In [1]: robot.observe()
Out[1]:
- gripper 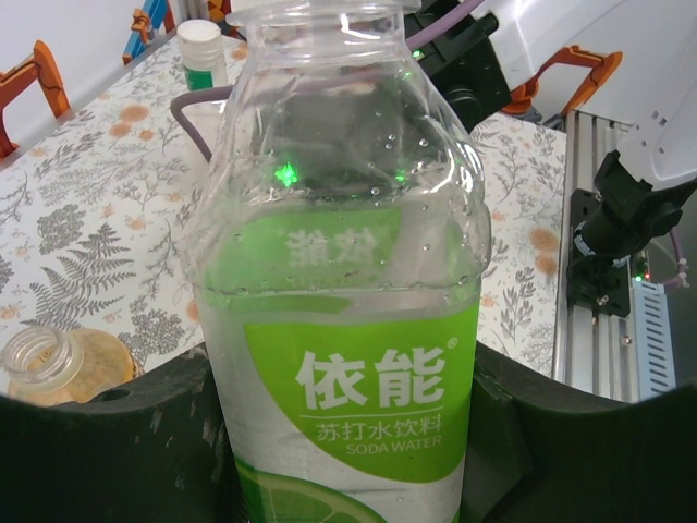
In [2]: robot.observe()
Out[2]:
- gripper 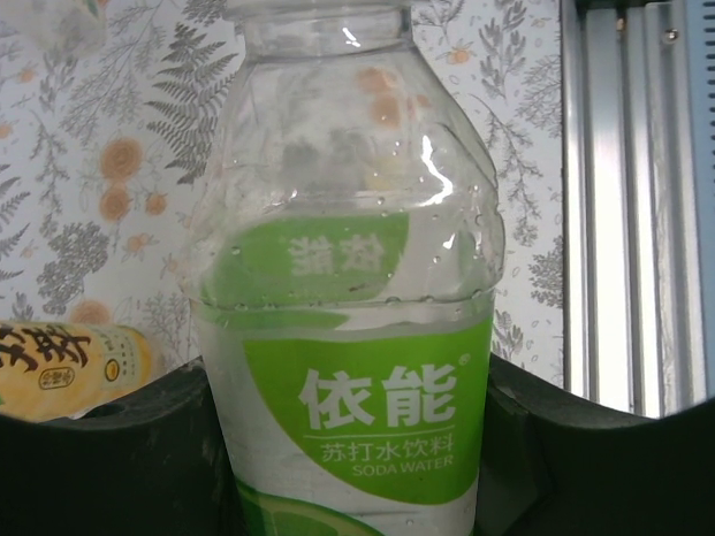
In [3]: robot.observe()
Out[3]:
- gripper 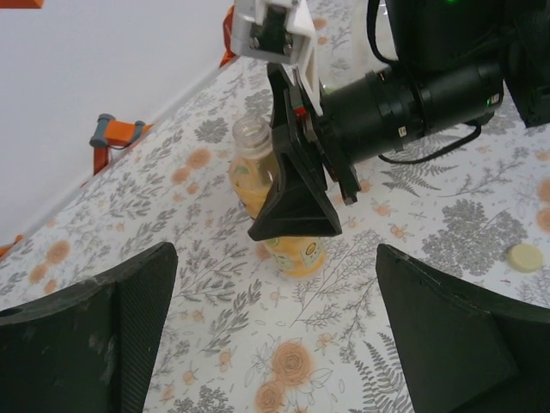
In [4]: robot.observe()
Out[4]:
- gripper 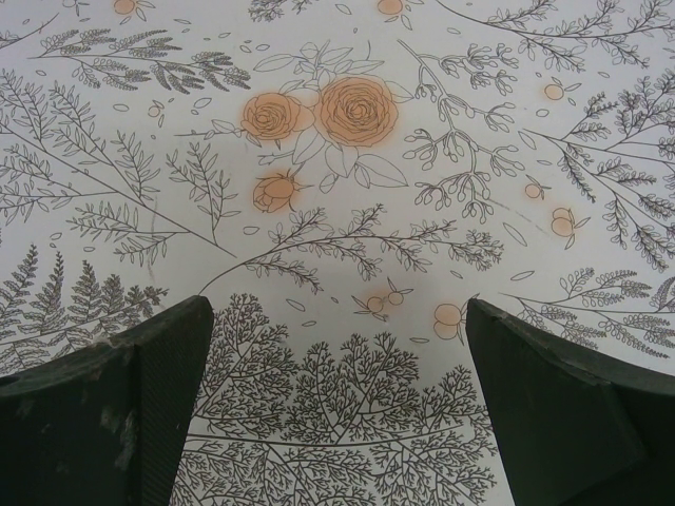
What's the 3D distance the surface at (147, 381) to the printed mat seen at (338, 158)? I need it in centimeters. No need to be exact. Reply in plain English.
The Euclidean distance from the surface at (147, 381) to the printed mat seen at (338, 158) measures 13 centimetres.

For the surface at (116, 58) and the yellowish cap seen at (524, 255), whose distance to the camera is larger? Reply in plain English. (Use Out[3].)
Out of the surface at (116, 58) and the yellowish cap seen at (524, 255), the one further from the camera is the surface at (116, 58).

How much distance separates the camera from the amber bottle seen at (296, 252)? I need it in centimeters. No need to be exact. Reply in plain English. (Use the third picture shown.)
The depth of the amber bottle seen at (296, 252) is 33 centimetres.

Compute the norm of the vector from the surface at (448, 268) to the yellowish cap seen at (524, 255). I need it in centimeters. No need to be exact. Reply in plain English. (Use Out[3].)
Straight-line distance, the surface at (448, 268) to the yellowish cap seen at (524, 255): 8 centimetres.

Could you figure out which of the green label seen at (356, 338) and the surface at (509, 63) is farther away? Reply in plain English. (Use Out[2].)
Checking the green label seen at (356, 338) against the surface at (509, 63), the farther from the camera turns out to be the surface at (509, 63).

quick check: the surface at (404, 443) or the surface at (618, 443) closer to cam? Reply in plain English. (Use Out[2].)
Between the surface at (404, 443) and the surface at (618, 443), the lens is nearest to the surface at (618, 443).

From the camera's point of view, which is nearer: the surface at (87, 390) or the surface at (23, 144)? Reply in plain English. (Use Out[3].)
Of the surface at (87, 390) and the surface at (23, 144), nearest the camera position is the surface at (87, 390).

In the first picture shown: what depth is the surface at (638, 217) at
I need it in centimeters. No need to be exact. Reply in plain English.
Looking through the camera, the surface at (638, 217) is about 45 centimetres away.

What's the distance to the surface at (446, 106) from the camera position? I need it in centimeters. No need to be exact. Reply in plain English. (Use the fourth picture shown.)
The distance between the lens and the surface at (446, 106) is 20 centimetres.

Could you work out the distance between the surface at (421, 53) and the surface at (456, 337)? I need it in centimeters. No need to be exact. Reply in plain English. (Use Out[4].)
A string stretched from the surface at (421, 53) to the surface at (456, 337) would measure 14 centimetres.

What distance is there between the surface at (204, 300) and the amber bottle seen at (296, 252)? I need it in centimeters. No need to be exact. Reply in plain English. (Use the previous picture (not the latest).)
Measured in 3D, the distance from the surface at (204, 300) to the amber bottle seen at (296, 252) is 17 centimetres.

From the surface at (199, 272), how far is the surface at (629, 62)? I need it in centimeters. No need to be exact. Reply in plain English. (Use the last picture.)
The distance separating the surface at (199, 272) and the surface at (629, 62) is roughly 23 centimetres.

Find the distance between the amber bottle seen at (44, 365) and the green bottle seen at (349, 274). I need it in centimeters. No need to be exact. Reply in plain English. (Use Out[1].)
The 3D distance between the amber bottle seen at (44, 365) and the green bottle seen at (349, 274) comes to 20 centimetres.

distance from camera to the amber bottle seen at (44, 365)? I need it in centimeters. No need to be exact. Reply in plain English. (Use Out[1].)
The camera is separated from the amber bottle seen at (44, 365) by 20 centimetres.

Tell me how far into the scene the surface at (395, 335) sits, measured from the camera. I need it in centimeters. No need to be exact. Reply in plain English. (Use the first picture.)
The distance from the camera to the surface at (395, 335) is 7 centimetres.

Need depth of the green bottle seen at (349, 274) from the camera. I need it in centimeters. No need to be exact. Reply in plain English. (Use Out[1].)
Relative to the camera, the green bottle seen at (349, 274) sits at a depth of 7 centimetres.

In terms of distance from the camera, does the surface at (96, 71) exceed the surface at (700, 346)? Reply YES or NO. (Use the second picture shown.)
YES.

